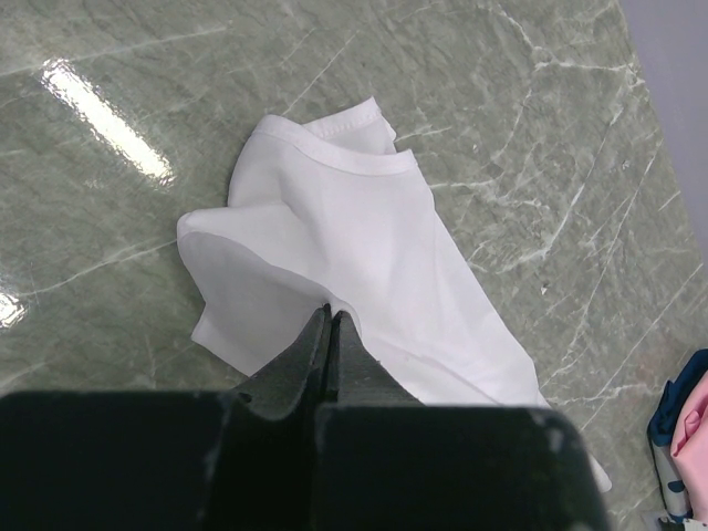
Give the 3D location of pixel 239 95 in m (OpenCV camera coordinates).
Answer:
(-0.070, -0.108, 0.269)

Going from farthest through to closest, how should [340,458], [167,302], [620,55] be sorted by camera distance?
[620,55] > [167,302] > [340,458]

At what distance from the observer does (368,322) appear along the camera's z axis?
1.037ft

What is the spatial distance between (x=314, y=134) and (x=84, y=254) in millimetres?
156

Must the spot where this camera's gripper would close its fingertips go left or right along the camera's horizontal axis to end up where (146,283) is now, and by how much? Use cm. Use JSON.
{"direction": "left", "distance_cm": 11.6}

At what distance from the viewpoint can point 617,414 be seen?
0.579 metres

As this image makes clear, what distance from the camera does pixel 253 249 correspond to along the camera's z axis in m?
0.263

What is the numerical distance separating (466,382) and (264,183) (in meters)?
0.233

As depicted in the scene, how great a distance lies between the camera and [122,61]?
0.234 m

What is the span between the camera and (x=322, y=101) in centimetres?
29.8

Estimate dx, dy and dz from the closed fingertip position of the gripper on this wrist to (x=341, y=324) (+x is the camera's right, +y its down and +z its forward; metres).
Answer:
(0.003, -0.001, -0.021)

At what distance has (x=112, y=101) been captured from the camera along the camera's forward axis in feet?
0.767

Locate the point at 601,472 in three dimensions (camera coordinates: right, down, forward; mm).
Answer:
(334, 275, 574)

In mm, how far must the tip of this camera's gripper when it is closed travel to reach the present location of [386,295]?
174

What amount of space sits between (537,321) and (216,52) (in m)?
0.389

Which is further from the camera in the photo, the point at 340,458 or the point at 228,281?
the point at 228,281

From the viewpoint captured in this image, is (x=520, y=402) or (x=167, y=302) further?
(x=520, y=402)

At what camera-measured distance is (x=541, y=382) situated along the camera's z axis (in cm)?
47.5

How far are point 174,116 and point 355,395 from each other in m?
0.231

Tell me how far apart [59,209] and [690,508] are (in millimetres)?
913

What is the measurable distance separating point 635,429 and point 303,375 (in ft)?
2.296

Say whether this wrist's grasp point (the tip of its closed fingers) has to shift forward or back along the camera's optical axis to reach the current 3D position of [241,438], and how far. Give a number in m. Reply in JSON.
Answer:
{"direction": "back", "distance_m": 0.107}

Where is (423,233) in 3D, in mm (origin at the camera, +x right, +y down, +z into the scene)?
(55, -27, 337)

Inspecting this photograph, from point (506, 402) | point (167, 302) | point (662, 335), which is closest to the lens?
point (167, 302)

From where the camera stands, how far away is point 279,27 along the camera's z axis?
0.276 m

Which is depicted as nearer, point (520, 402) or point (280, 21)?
point (280, 21)

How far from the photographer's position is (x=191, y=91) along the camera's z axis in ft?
0.835
